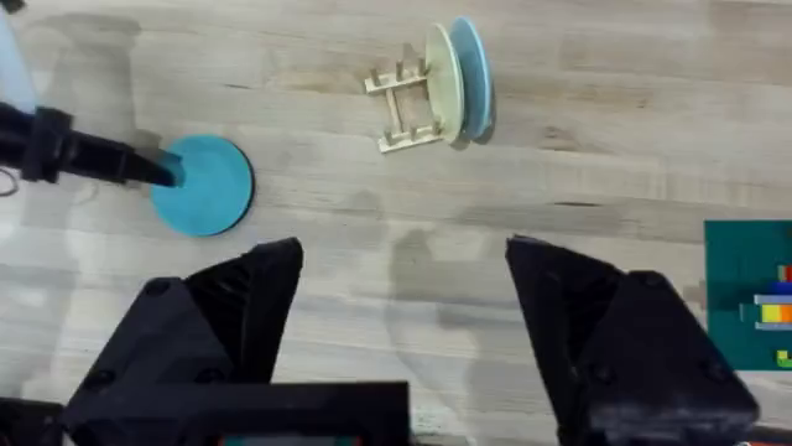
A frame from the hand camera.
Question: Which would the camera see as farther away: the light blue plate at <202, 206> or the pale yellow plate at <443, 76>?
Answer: the light blue plate

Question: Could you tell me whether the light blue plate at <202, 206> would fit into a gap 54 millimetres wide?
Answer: no

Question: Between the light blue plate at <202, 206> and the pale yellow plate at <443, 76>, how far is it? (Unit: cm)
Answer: around 30.3 centimetres

